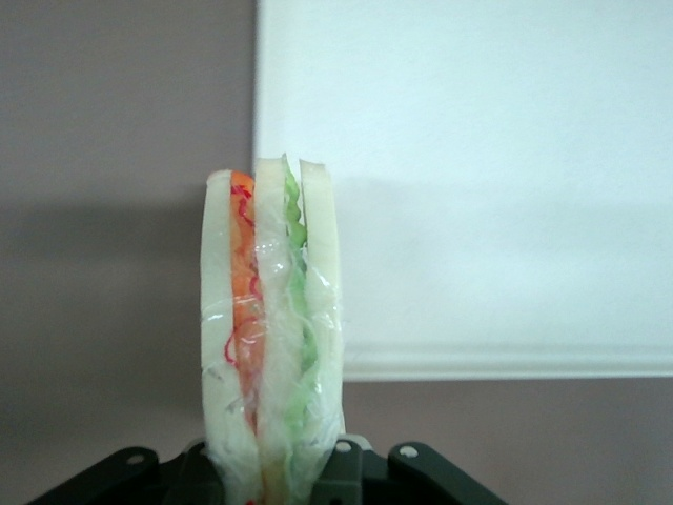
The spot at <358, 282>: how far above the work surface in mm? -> 0 mm
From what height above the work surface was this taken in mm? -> 231 mm
